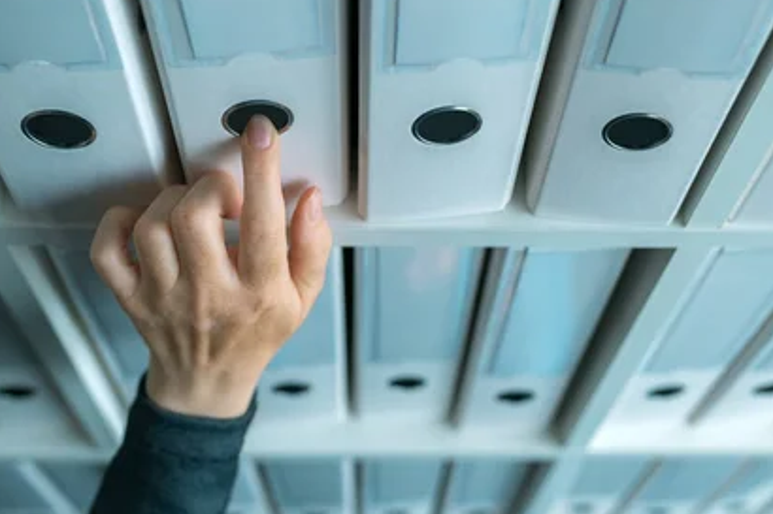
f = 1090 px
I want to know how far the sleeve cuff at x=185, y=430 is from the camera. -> around 0.669 m
